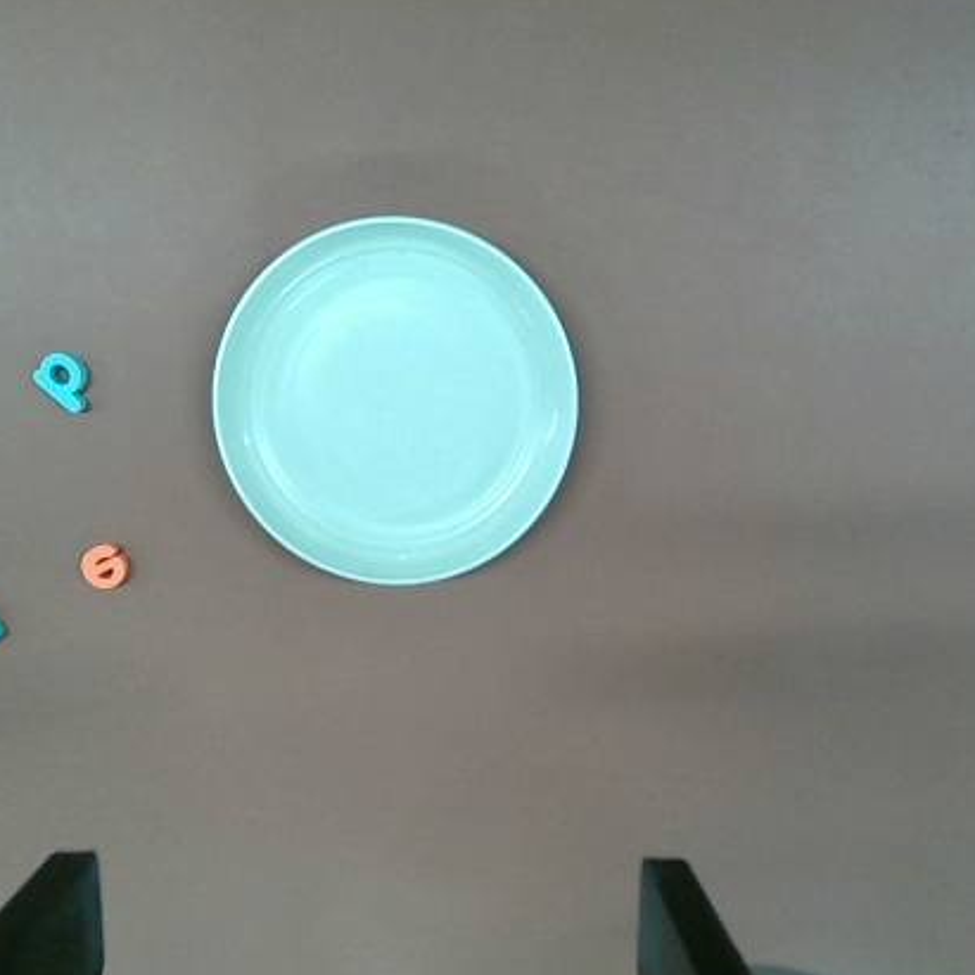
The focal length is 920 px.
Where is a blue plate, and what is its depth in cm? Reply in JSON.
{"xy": [394, 376], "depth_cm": 51.4}
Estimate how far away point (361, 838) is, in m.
0.585
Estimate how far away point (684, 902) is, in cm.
12.9
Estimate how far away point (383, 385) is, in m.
0.516
